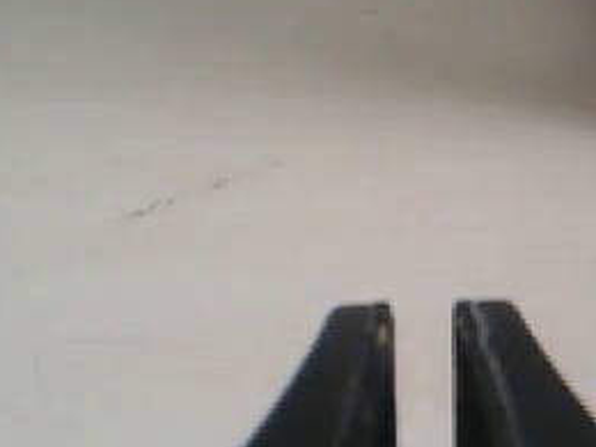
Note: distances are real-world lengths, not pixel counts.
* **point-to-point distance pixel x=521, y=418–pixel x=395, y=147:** 31.3 cm
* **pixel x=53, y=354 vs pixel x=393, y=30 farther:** Pixel x=393, y=30
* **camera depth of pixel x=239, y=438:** 30.6 cm
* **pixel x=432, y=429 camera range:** 30.7 cm
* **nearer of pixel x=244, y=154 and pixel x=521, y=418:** Pixel x=521, y=418
